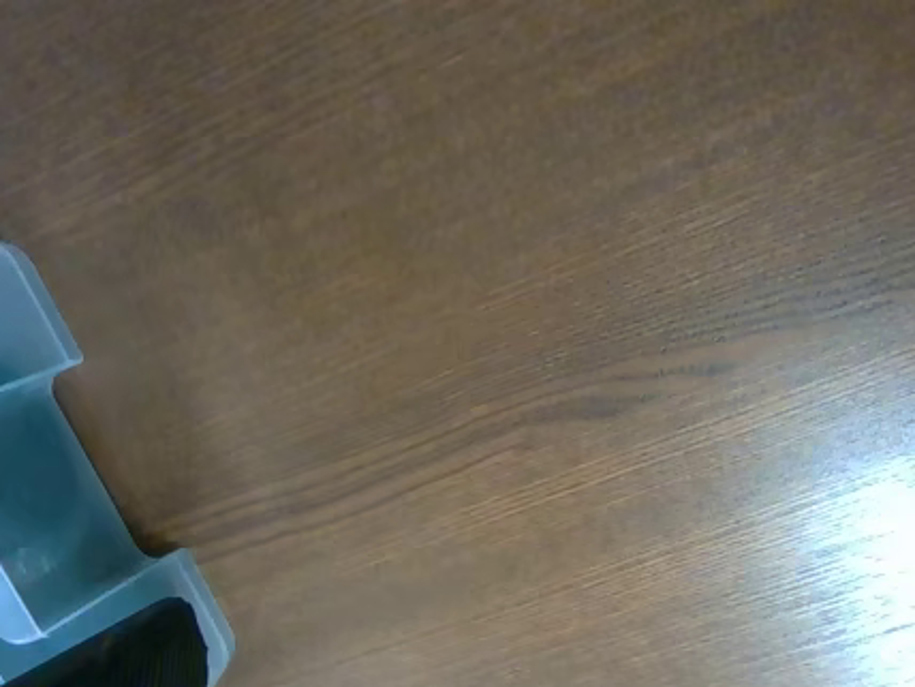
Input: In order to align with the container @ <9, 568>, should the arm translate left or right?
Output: left
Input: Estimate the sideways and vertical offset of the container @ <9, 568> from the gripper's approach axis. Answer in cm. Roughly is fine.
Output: 20 cm to the left, 10 cm down
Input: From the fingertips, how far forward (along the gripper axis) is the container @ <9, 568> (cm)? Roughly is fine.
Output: roughly 13 cm
